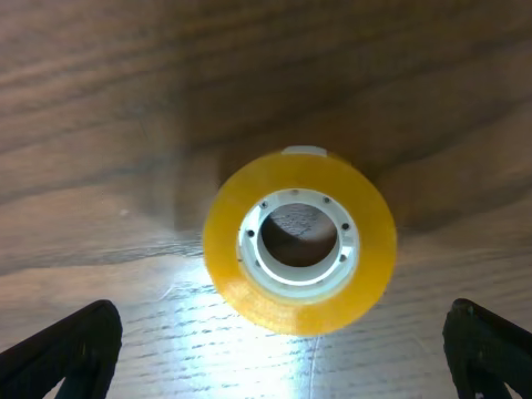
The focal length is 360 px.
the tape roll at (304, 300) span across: 5 centimetres.
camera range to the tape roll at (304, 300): 11 centimetres.
